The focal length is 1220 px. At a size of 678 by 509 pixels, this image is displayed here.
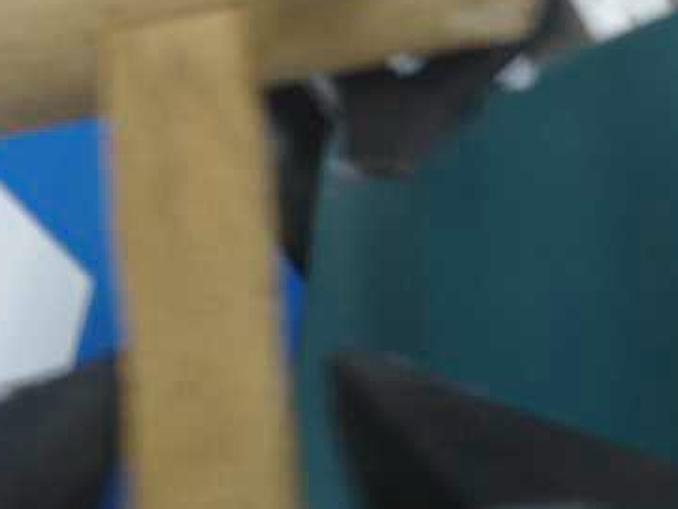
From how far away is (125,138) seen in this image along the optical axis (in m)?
0.125

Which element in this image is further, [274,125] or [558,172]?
[274,125]

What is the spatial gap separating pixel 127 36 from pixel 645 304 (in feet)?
1.406

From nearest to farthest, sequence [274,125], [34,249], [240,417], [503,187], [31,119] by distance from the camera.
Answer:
[240,417] < [31,119] < [34,249] < [503,187] < [274,125]

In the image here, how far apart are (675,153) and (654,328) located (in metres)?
0.096

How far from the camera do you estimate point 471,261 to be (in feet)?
1.991

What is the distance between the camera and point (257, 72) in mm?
142

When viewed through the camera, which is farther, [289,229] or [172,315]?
[289,229]

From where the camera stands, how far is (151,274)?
0.126 meters

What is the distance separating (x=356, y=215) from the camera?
69.5 cm

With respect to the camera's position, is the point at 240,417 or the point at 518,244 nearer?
the point at 240,417

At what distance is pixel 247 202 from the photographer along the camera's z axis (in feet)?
0.417

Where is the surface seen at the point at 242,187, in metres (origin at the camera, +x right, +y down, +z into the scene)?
(-0.010, -0.007, 0.128)

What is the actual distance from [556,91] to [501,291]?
0.123 meters

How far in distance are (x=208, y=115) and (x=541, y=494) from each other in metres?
0.057

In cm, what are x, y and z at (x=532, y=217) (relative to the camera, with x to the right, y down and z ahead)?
(9.3, -1.8, 59.9)

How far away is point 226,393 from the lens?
0.394ft

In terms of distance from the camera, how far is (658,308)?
522 millimetres

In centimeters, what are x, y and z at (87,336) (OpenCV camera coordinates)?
(-10.9, 3.6, 52.7)

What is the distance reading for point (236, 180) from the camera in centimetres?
12.6

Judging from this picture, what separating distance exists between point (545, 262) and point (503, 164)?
3.05 inches

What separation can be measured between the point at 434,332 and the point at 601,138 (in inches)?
4.88

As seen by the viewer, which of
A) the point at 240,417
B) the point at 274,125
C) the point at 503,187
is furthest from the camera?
the point at 274,125
